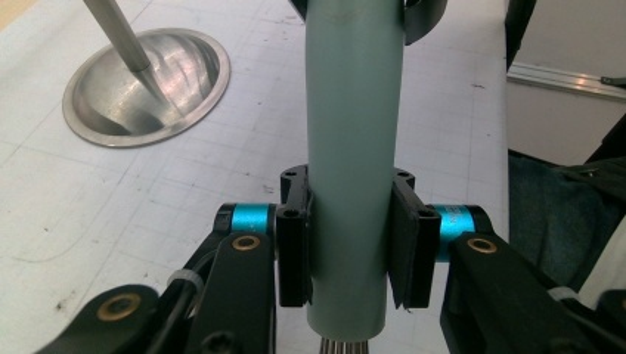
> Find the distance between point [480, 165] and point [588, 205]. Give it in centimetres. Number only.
16
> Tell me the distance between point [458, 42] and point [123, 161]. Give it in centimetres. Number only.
31
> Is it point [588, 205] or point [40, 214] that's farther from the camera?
point [588, 205]
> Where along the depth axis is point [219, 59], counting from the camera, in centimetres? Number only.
30
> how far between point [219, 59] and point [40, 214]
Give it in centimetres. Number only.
19
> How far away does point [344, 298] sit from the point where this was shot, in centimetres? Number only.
9
